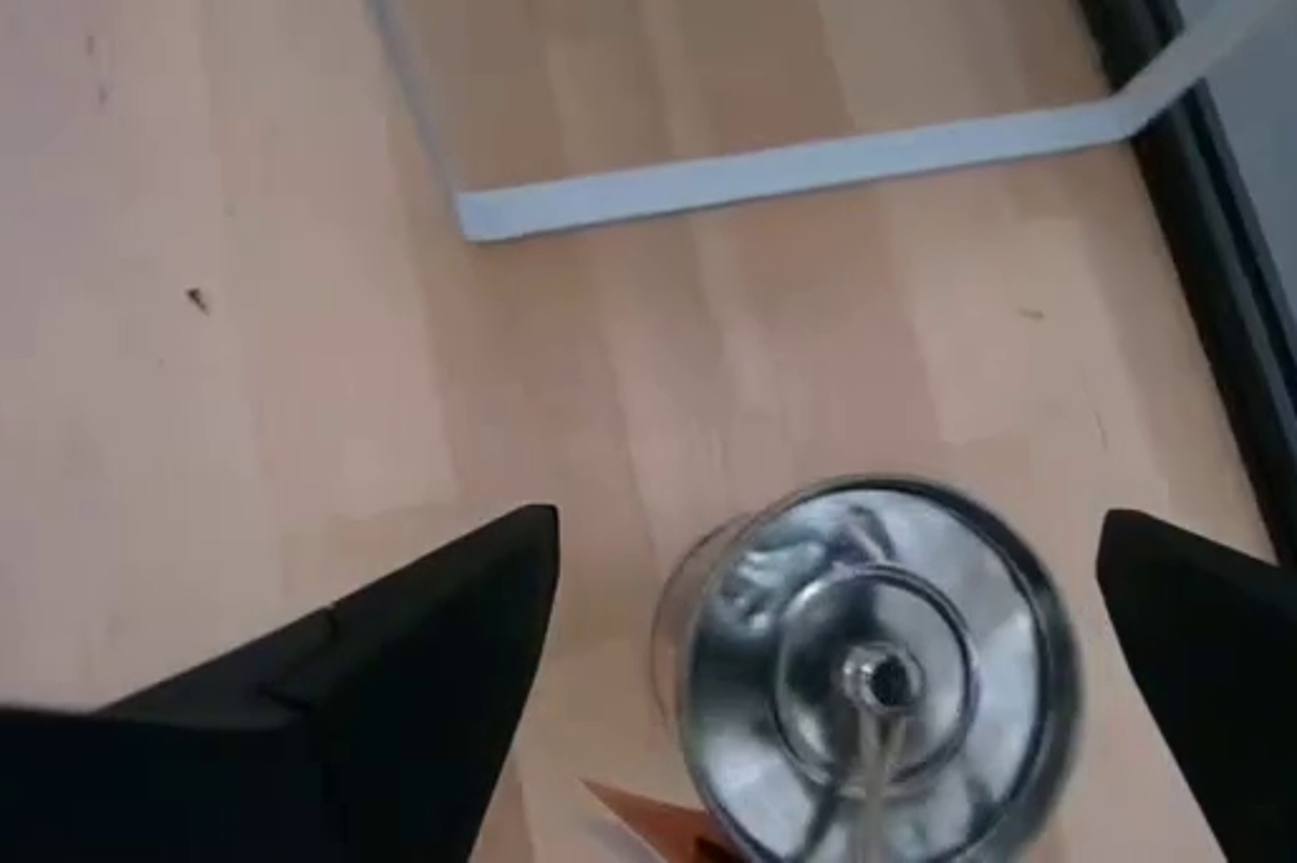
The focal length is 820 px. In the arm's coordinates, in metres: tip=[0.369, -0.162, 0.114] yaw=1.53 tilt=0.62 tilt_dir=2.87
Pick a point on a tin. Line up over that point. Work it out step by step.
Tin: pixel (871, 667)
Where the gripper would land: (786, 561)
Offset right in the picture ≈ 0.015 m
Offset up in the picture ≈ -0.017 m
Picture right, in the arm's axes = (cos(yaw), sin(yaw)) = (cos(1.53), sin(1.53)) = (0.041, 0.999)
Picture up, in the arm's axes = (-sin(yaw), cos(yaw)) = (-0.999, 0.041)
Move = offset right × picture right + offset up × picture up = 0.015 × (0.041, 0.999) + (-0.017) × (-0.999, 0.041) = (0.018, 0.014) m
Goal = tip + move = (0.369, -0.162) + (0.018, 0.014) = (0.387, -0.148) m
Distance to move = √(0.018² + 0.014²) = 0.023 m
Lined up before moving (within 0.02 m)? 0.023 ≥ 0.02, so no
